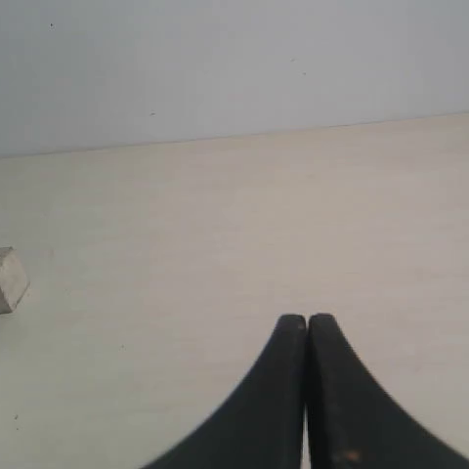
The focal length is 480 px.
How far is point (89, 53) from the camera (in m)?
0.581
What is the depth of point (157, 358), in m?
0.348
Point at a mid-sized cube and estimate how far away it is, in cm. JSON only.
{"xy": [11, 282], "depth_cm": 39.6}
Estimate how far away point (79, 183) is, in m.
0.574
